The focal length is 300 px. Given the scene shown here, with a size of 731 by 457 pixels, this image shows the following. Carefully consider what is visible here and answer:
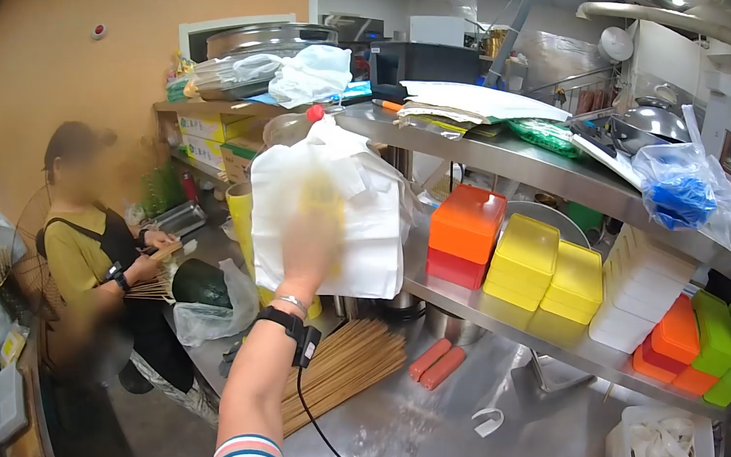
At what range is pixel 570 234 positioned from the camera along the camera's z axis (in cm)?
159.7

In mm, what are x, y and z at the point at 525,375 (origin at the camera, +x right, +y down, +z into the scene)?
(426, 393, 640)

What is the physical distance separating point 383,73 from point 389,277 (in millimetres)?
388

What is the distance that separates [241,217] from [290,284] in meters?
0.268

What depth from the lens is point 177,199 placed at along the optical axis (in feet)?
4.390

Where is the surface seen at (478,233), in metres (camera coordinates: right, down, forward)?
(0.198, 0.007, 0.497)

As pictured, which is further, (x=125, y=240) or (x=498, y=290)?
(x=125, y=240)

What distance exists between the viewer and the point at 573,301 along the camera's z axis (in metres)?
0.425

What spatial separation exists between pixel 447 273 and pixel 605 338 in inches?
13.62

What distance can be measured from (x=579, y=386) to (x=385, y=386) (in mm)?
567

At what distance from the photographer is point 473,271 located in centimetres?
51.7

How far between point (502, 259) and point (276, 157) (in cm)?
43.1

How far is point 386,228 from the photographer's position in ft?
1.694

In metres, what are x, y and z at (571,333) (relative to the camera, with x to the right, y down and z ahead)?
(0.396, 0.200, 0.447)

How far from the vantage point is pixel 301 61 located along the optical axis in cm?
56.4

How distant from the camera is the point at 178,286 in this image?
724 millimetres

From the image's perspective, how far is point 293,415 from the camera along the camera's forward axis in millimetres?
561

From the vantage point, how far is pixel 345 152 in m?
0.456

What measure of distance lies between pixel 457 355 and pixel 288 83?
0.725 m
